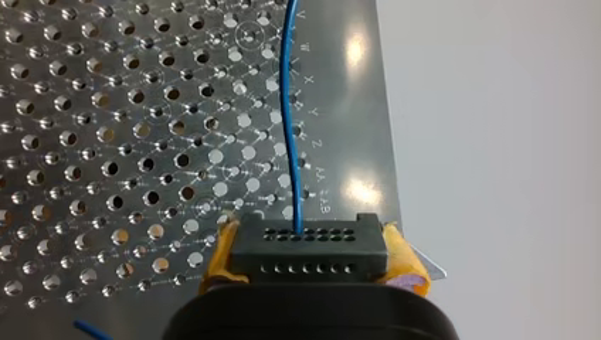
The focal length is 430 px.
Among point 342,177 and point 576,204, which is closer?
point 342,177

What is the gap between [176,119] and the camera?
0.828 ft

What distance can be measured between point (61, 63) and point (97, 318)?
0.15 m

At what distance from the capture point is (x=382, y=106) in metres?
0.27

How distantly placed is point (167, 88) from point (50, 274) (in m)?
0.12

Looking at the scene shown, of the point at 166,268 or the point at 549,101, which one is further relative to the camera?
the point at 549,101

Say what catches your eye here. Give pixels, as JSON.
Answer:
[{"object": "cable", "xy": [288, 121]}, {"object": "connector", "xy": [308, 250]}]

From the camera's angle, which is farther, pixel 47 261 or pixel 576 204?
pixel 576 204

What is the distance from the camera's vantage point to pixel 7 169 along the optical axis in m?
0.24

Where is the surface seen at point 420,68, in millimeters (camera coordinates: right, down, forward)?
(80, -77, 291)

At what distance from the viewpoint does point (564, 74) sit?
0.31 metres

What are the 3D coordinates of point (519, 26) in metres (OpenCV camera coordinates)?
(0.154, -0.110, 0.303)

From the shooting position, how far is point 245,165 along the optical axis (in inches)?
10.20

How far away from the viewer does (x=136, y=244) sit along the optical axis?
0.25m

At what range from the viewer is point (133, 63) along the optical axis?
248mm

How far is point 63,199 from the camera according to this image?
243 mm

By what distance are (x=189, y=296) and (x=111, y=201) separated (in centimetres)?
7.2

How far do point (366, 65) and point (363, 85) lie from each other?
13 mm
